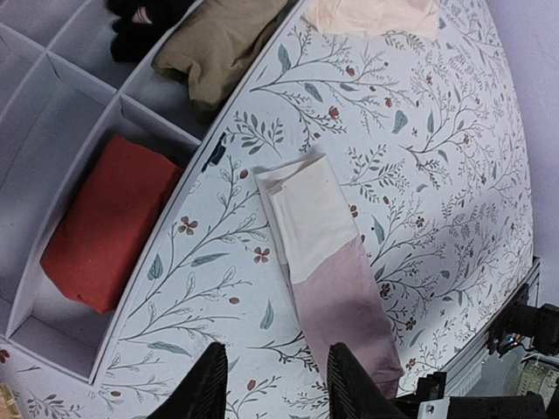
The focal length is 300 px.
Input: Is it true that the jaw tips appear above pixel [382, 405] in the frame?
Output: Yes.
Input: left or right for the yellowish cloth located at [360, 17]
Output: Relative to the gripper, the yellowish cloth located at [360, 17] is on the right.
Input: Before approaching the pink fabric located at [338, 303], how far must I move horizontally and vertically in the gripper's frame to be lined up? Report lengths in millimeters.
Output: The alignment correction needed for the pink fabric located at [338, 303] in gripper coordinates is 56 millimeters right and 108 millimeters down.
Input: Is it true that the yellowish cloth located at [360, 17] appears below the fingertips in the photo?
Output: No.
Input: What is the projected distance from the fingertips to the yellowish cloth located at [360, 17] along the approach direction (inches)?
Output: For the fingertips to be even with the yellowish cloth located at [360, 17], the arm must advance 9.0 inches.
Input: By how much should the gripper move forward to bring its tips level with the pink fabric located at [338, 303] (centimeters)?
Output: In the gripper's forward direction, the gap from the tips to the pink fabric located at [338, 303] measures 13.6 centimeters.
